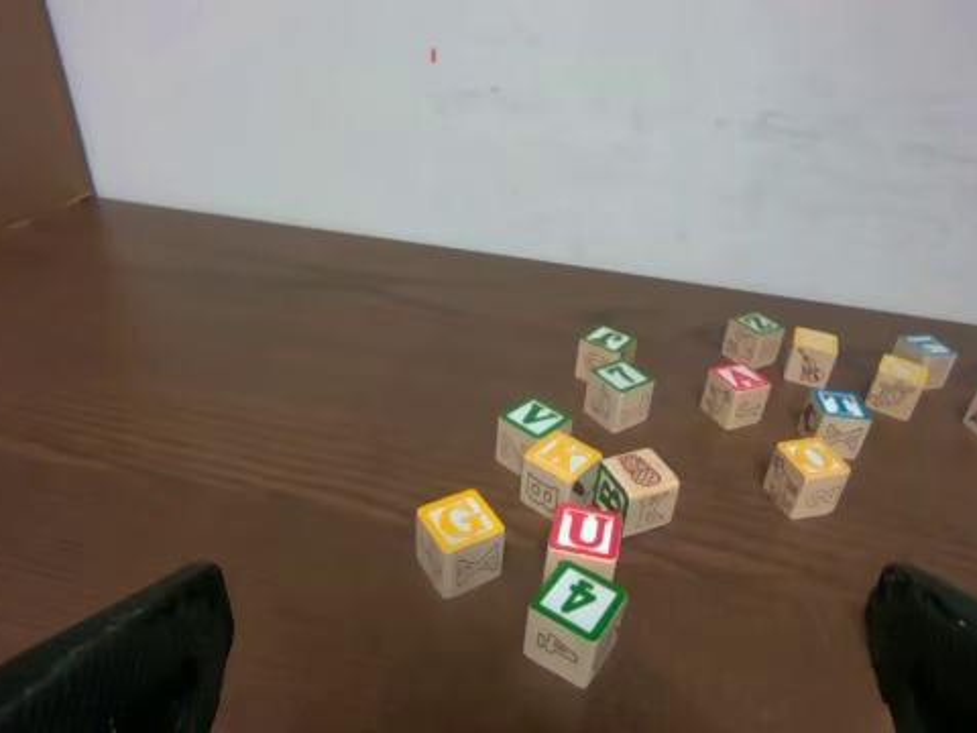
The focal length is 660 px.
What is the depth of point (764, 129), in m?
0.543
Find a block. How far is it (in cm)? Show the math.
Location: (461, 528)
Edges: (439, 500), (481, 584)
Size in pixels = sqrt((481 - 439)^2 + (584 - 500)^2) = 94 px
Physical size ≈ 4.1 cm
Depth = focal length * physical size / size in pixels = 660 * 4.1 / 94 = 28.8 cm
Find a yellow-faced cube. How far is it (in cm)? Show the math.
Location: (894, 393)
Edges: (886, 413), (907, 360)
Size in pixels = sqrt((907 - 886)^2 + (413 - 360)^2) = 57 px
Physical size ≈ 3.8 cm
Depth = focal length * physical size / size in pixels = 660 * 3.8 / 57 = 44.0 cm
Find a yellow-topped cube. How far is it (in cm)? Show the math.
Location: (813, 355)
Edges: (805, 383), (818, 332)
Size in pixels = sqrt((818 - 805)^2 + (383 - 332)^2) = 53 px
Physical size ≈ 3.8 cm
Depth = focal length * physical size / size in pixels = 660 * 3.8 / 53 = 47.3 cm
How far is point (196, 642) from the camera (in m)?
0.087
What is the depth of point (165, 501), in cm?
32.3
